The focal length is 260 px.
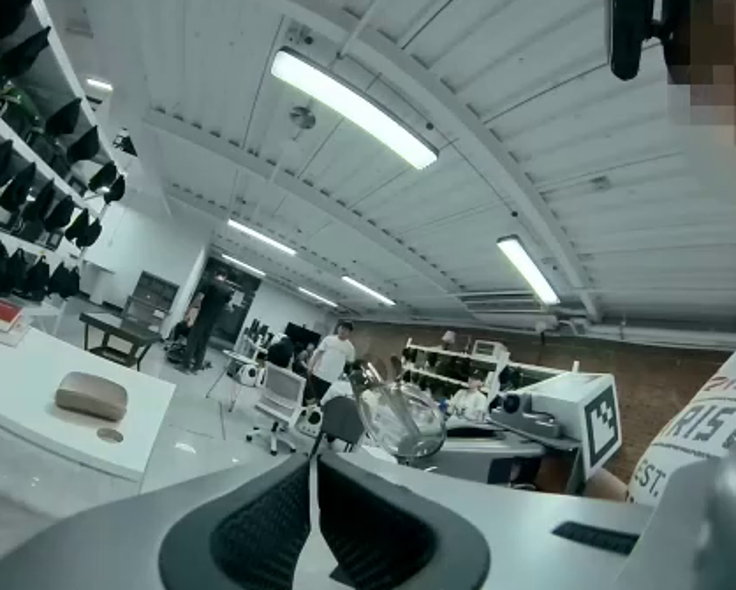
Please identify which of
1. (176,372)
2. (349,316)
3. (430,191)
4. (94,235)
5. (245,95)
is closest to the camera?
(94,235)

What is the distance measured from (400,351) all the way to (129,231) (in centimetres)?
576.7

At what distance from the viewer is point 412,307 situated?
5.131 m

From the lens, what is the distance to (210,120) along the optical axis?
7.448ft

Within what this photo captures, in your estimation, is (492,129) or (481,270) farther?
(481,270)

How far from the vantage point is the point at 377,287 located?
5020mm

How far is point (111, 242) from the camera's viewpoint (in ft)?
11.782

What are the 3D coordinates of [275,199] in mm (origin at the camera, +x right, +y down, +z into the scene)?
(-1297, -1420, 3635)

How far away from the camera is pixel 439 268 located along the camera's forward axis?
4.134m

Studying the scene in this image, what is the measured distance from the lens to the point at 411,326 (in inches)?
205.35

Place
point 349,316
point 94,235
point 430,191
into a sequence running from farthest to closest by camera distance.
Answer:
point 349,316 → point 430,191 → point 94,235

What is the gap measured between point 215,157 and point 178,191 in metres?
1.688

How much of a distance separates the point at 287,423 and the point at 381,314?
3.430 metres

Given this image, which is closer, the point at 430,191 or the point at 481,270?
the point at 430,191

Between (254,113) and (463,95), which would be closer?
(463,95)

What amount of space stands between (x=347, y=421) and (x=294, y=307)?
3.216 metres

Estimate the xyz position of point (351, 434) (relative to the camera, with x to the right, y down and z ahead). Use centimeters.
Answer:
(-11.7, 127.6, 224.8)

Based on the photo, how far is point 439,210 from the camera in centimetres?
288.3

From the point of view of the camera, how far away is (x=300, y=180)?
301.8 cm

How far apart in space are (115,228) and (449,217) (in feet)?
18.683

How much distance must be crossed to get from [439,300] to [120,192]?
476.1cm

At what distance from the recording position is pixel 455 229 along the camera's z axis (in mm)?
3108

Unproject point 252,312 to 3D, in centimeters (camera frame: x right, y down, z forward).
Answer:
(-215.6, 30.9, 465.8)
